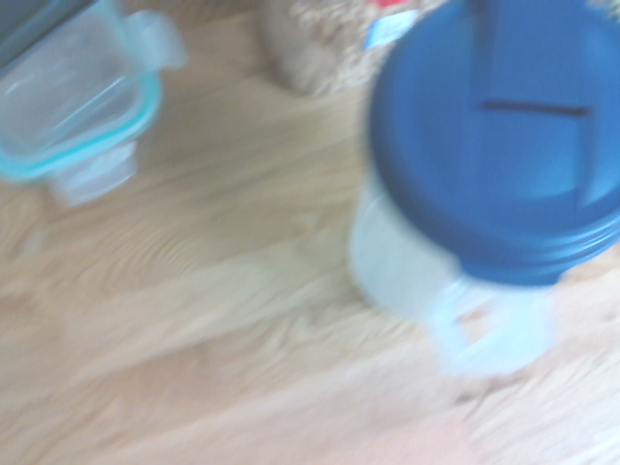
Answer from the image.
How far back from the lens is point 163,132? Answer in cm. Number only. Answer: 45.8
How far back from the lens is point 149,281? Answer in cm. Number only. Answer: 42.8
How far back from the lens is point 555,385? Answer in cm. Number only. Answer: 41.9
